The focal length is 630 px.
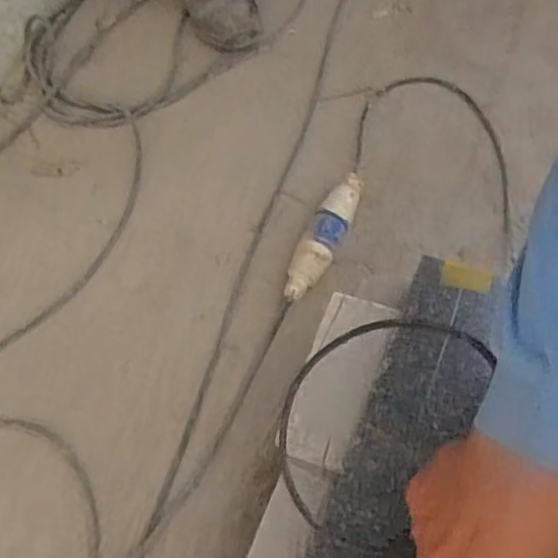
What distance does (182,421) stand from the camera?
79.6 centimetres

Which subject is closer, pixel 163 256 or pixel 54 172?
pixel 163 256

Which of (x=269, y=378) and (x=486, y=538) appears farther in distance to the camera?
(x=269, y=378)

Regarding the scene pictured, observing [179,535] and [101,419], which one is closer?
[179,535]

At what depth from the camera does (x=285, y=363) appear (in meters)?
0.814

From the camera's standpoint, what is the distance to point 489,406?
332mm

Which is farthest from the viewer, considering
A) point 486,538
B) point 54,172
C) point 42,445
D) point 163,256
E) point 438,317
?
point 54,172

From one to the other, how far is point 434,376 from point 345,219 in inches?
12.56

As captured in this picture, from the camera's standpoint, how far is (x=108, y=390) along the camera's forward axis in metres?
0.830

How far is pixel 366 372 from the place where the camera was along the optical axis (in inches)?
24.51

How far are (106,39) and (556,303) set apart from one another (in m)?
1.035

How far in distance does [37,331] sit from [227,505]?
1.170 feet

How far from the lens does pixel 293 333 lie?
829 millimetres

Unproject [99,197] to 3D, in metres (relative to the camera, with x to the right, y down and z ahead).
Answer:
(-0.270, -0.125, 0.971)

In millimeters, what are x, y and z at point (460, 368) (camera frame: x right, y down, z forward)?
(168, 82, 582)

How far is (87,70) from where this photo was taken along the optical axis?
110.6cm

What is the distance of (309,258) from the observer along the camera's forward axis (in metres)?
0.821

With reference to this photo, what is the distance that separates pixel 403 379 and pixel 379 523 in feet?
0.412

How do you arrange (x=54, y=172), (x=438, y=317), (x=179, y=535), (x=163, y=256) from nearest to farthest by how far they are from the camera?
(x=438, y=317), (x=179, y=535), (x=163, y=256), (x=54, y=172)

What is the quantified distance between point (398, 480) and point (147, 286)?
0.469m

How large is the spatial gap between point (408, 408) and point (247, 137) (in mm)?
571

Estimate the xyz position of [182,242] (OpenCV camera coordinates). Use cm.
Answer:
(-13.5, -5.2, 90.7)

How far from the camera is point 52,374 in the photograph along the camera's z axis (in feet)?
2.771
